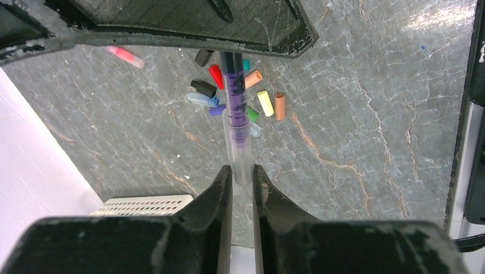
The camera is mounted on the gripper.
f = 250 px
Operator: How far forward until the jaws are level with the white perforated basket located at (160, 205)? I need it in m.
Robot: 0.119 m.
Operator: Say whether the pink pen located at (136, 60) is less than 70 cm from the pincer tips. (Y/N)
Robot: Y.
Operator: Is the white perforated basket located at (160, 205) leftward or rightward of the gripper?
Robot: Left.
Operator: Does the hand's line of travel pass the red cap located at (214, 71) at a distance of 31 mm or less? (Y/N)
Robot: N.
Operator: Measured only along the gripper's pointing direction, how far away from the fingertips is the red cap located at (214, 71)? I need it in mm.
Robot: 175 mm.
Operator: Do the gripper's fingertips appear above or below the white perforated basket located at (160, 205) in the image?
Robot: Above.
